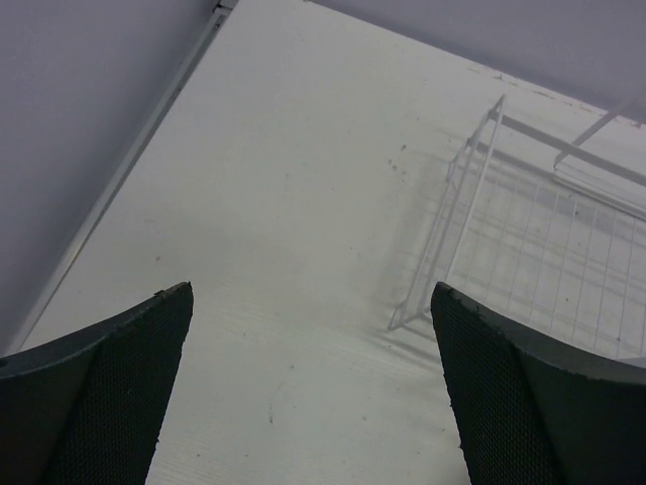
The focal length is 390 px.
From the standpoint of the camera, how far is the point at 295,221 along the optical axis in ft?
1.581

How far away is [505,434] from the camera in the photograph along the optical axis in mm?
87

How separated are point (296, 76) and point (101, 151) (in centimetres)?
27.8

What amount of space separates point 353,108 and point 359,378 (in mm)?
361

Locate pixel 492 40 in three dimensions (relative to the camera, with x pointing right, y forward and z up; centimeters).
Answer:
(24.7, 59.2, 31.1)

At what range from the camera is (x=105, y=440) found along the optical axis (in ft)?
0.306

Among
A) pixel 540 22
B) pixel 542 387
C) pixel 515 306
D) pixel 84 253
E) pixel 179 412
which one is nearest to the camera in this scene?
pixel 542 387

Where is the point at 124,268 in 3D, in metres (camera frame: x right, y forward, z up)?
(-0.229, 0.437, -0.025)

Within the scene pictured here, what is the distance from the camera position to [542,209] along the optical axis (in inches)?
21.03

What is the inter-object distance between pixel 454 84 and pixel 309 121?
239 mm

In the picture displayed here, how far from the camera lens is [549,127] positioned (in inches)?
23.23

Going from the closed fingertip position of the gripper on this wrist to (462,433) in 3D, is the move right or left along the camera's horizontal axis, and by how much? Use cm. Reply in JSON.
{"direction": "right", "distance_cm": 4.8}

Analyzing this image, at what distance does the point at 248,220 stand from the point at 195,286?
9.9 cm

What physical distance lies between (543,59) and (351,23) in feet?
0.979

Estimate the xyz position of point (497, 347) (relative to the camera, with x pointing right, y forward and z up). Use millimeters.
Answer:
(39, 91, -23)

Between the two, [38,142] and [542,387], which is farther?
[38,142]

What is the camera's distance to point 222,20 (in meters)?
0.603

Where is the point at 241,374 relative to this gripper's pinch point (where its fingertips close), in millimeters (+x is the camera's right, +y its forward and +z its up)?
(-84, 265, -111)

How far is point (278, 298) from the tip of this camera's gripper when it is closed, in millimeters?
304

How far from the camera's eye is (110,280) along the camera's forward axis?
43.0 cm

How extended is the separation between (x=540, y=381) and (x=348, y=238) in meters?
0.413

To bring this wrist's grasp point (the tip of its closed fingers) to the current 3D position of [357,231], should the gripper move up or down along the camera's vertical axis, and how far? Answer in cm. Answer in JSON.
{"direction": "up", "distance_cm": 4.1}

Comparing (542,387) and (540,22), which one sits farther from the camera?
(540,22)

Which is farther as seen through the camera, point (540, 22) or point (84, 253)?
point (540, 22)

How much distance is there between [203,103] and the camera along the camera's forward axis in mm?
526

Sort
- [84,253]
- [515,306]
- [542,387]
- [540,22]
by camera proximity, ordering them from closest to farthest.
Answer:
[542,387] → [84,253] → [515,306] → [540,22]

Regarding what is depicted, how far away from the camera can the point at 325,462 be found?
0.394 meters
